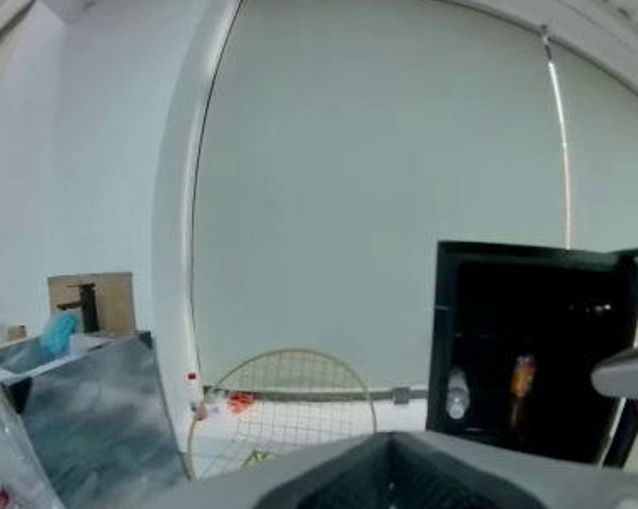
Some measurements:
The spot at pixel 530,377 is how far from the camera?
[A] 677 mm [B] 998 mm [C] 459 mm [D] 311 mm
C
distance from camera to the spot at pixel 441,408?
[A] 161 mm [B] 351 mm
B
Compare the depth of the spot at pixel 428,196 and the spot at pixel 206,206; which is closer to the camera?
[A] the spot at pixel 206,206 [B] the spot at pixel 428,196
B
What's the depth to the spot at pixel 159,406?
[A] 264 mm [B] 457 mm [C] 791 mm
C
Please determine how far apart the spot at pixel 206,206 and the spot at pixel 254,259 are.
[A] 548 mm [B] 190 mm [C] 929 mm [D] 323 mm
D
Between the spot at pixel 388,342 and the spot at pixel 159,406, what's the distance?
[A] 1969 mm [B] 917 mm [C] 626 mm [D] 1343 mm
B
